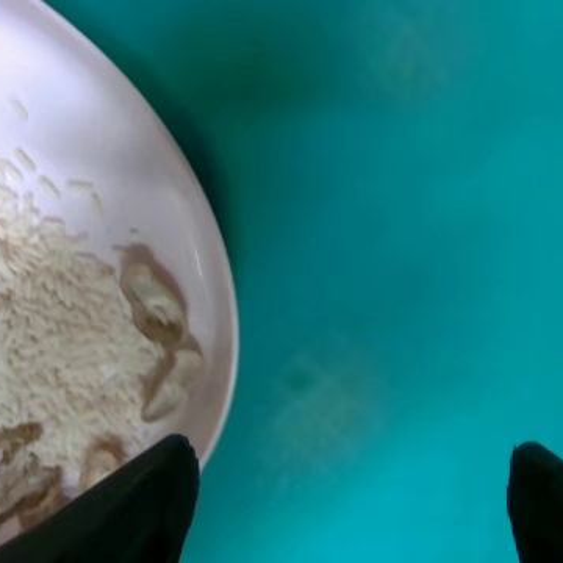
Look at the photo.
I'd like the distance from the camera to the scrap-filled plate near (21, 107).
Answer: 12.8 cm
Is the gripper currently to the right of the scrap-filled plate, so that it must move left? Answer yes or no.
Answer: yes
Point the gripper at the scrap-filled plate: going by the camera picture, up or down?
Answer: up
